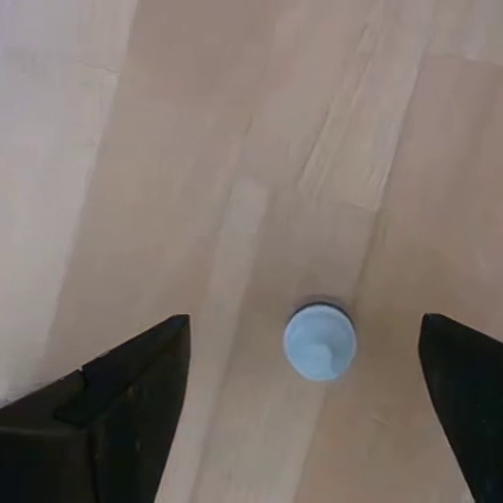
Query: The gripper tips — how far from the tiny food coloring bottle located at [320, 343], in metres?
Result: 0.004 metres
